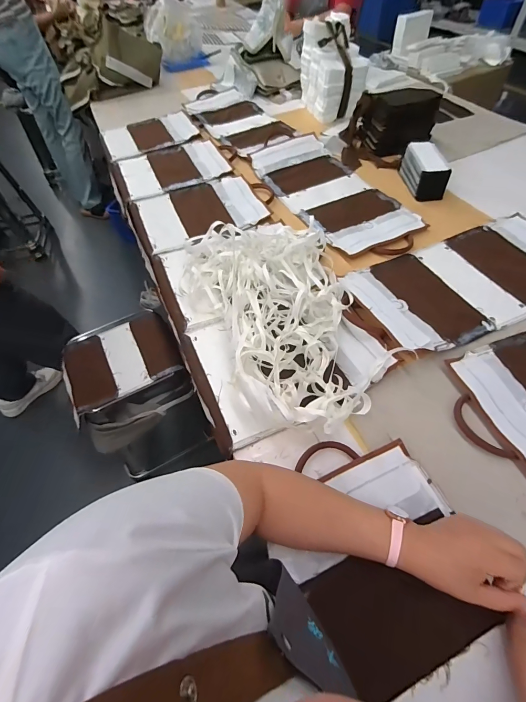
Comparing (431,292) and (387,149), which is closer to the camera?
(431,292)

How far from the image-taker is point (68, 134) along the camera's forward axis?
199.7 cm

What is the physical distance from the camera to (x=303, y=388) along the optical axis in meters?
0.531

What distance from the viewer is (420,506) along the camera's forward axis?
44.3 centimetres

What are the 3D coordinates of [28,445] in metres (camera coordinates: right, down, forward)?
(-0.992, 0.401, 1.410)

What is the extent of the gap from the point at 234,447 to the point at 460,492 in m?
0.319

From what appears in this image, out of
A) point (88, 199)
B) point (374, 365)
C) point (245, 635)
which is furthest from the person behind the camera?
point (88, 199)

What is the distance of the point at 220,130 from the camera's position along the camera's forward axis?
1.149 metres

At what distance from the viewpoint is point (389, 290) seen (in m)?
0.686

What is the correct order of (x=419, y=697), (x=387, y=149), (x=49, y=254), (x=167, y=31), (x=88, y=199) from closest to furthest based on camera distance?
(x=419, y=697)
(x=387, y=149)
(x=167, y=31)
(x=49, y=254)
(x=88, y=199)

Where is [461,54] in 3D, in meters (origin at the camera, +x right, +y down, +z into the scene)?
(0.866, -1.292, 1.469)

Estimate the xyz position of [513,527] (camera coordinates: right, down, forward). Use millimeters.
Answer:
(325, 229, 433)

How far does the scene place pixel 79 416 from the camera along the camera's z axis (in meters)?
0.899

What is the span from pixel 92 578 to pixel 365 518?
1.092ft

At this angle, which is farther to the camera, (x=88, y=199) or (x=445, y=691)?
(x=88, y=199)

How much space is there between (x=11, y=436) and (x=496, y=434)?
1.674m

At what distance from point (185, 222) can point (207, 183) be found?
8.15 inches

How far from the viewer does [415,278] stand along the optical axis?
71.3 cm

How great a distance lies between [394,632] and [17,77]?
9.066 feet

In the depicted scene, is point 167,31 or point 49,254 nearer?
point 167,31

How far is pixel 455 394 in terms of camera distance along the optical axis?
1.763ft

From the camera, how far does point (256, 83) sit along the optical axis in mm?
1288

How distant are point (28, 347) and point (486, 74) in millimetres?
2323
